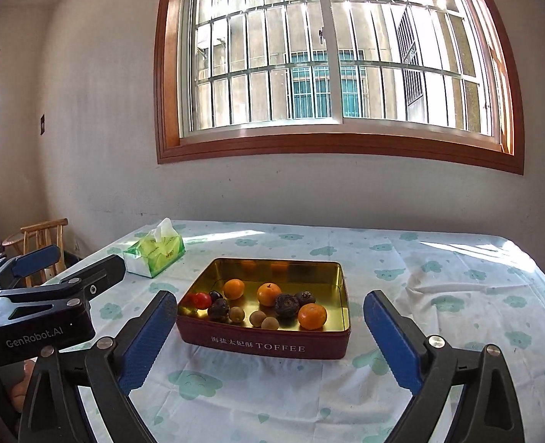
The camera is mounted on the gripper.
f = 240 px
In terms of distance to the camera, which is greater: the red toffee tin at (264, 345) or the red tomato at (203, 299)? The red tomato
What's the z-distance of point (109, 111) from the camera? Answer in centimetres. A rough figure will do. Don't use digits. Ninety-seven centimetres
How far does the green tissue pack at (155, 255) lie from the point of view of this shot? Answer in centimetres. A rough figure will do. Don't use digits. Forty-seven centimetres
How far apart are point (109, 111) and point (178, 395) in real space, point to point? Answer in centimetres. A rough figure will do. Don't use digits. One hundred thirty-seven centimetres
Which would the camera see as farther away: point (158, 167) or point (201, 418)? Point (158, 167)
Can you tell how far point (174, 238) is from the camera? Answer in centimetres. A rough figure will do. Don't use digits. Fifty-three centimetres
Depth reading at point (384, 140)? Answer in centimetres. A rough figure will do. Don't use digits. Sixty-six centimetres
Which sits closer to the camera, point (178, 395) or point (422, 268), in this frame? Point (178, 395)
